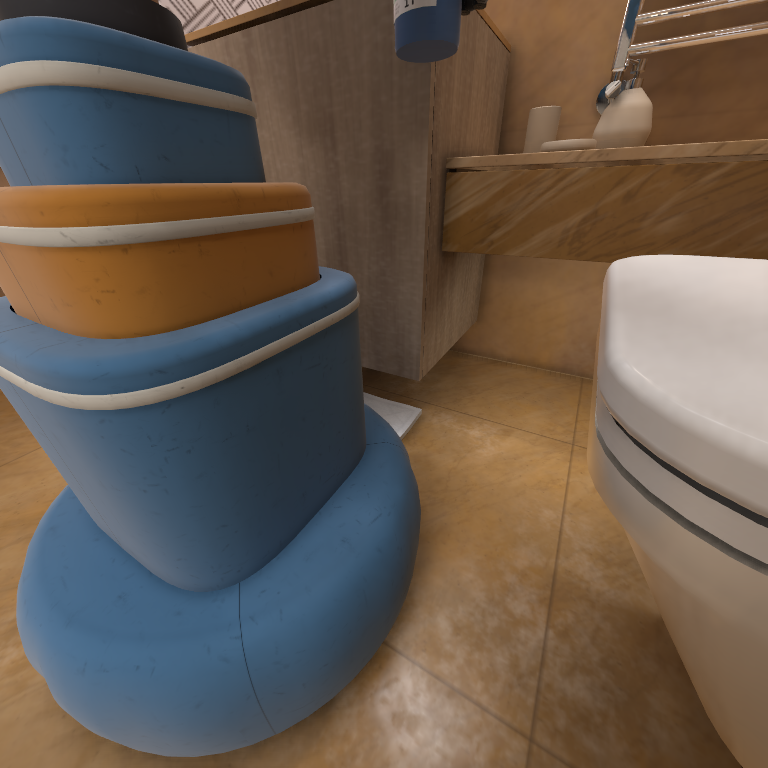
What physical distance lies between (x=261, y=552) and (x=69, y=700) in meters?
0.217

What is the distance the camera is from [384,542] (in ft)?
1.401

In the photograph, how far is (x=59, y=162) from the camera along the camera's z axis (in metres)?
0.241

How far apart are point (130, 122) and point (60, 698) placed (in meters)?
0.532

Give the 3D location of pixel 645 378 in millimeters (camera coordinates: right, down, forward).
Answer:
(111, -2, 142)

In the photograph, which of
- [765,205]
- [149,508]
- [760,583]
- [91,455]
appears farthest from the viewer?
[765,205]

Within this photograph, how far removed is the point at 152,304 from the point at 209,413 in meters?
0.093

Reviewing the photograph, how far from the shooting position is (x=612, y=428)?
165 mm

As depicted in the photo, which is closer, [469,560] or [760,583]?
[760,583]

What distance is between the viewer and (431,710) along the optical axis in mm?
424

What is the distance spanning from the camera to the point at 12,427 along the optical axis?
3.135 ft

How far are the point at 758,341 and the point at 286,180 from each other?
0.864 meters

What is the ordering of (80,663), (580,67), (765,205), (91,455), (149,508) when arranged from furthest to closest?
(580,67), (765,205), (80,663), (149,508), (91,455)

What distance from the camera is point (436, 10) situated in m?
0.423

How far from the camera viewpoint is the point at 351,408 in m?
0.462

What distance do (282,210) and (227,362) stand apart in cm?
16.4

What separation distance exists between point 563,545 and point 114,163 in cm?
78.4

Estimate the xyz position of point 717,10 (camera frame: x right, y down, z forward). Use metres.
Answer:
(0.619, -0.694, 0.624)

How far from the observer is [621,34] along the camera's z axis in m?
0.690

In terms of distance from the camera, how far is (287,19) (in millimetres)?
622

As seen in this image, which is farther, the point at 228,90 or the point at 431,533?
the point at 431,533

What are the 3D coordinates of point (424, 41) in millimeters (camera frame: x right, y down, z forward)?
(53, -450, 441)

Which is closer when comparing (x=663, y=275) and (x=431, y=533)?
(x=663, y=275)
